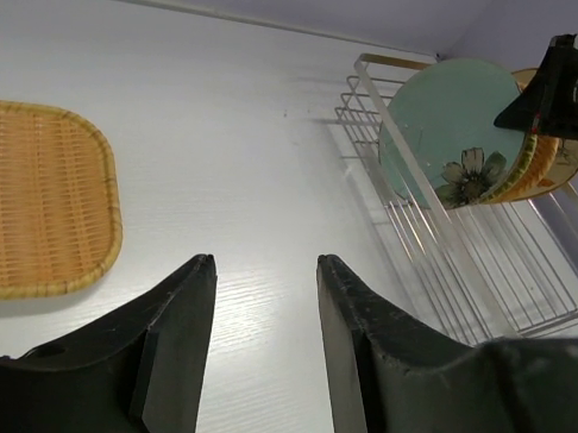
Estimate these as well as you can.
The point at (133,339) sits 79 mm from the camera.
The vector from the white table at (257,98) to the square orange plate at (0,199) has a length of 357 mm.
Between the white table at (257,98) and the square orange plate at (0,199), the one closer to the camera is the square orange plate.
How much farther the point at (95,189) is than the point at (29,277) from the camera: 63 mm.
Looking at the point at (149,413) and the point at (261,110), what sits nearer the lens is the point at (149,413).
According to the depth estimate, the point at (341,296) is 104 mm from the camera.
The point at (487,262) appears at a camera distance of 667 mm.
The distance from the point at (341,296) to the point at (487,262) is 627 mm.
